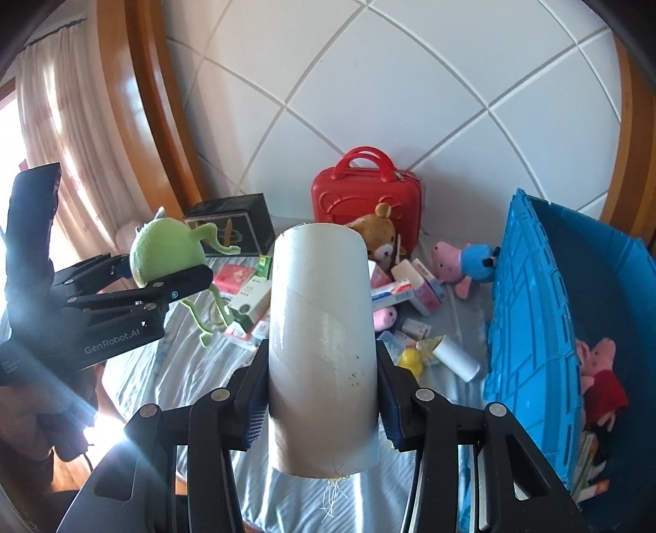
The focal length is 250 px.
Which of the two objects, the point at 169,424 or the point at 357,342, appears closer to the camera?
the point at 169,424

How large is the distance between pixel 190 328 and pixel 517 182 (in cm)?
98.7

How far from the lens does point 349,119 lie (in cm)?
61.0

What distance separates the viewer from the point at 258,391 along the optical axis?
0.286ft

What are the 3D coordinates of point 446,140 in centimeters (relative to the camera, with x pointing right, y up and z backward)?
(32.7, 37.7, -55.2)

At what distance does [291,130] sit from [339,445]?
81.7cm

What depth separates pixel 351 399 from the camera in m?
0.086

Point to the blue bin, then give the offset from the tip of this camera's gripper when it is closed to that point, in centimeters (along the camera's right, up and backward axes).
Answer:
[529, 311], offset (25.3, -0.1, -11.2)

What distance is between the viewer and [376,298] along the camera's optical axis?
18.14 inches

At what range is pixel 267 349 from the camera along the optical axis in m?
0.107

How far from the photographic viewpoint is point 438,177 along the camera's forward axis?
24.82 inches

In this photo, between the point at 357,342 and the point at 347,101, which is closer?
the point at 357,342

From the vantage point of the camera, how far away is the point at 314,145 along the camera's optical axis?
704 millimetres

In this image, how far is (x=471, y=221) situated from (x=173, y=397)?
0.927 m

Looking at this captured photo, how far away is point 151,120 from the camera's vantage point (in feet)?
2.024

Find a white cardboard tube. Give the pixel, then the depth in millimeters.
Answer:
[323, 349], 91 millimeters

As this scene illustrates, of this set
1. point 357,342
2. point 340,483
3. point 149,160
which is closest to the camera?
point 357,342

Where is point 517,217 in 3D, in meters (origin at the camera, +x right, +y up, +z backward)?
(0.333, 0.110, -0.338)

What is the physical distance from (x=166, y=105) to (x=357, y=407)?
1045mm
